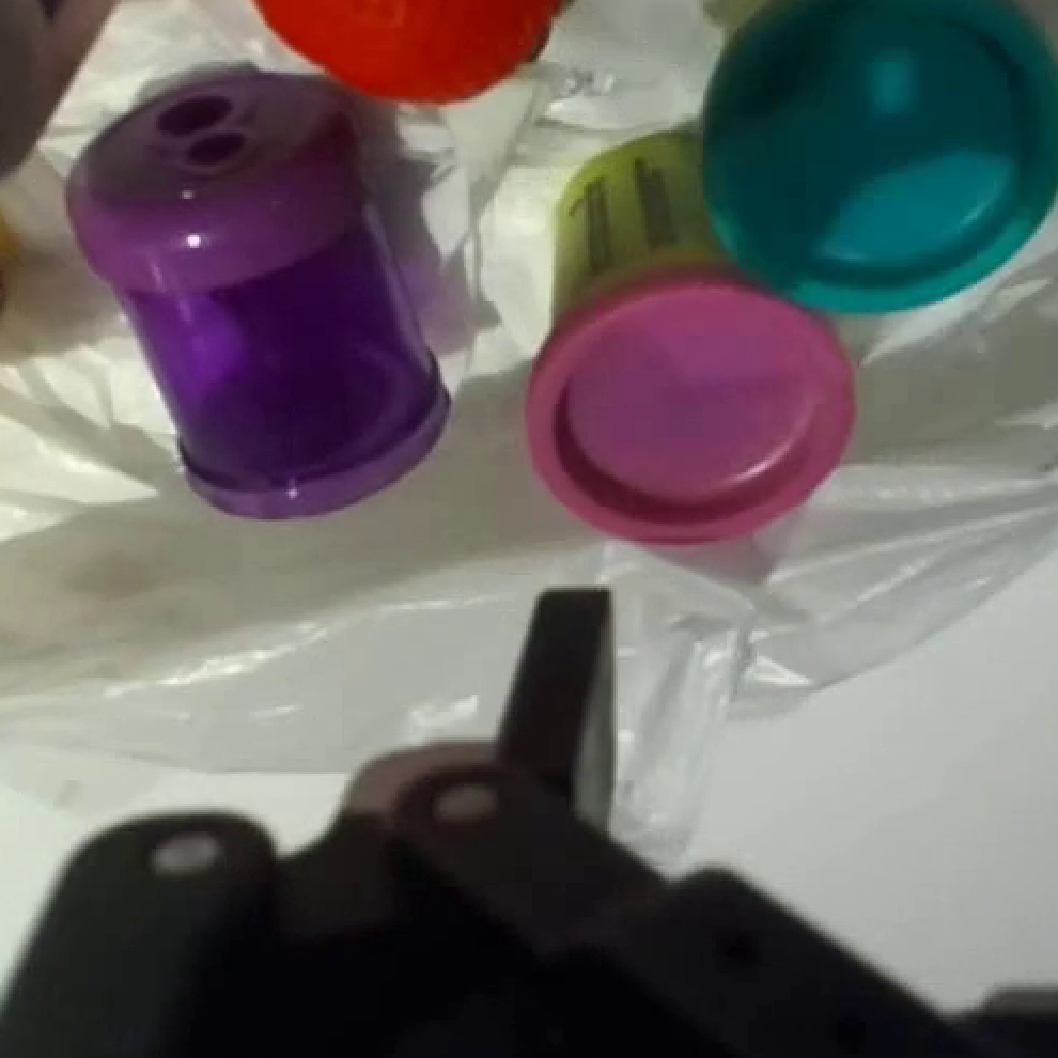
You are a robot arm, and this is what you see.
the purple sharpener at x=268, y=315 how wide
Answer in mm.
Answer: Roughly 40 mm.
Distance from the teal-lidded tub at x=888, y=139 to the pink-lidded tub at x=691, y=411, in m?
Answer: The distance is about 0.050 m.
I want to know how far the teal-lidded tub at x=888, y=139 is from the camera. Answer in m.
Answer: 0.211 m, roughly.
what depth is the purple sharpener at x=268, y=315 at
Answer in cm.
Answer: Approximately 23.8 cm.
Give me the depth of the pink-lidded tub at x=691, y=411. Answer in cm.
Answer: The depth is 23.2 cm.
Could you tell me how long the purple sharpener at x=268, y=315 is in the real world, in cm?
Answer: Probably 7.1 cm.
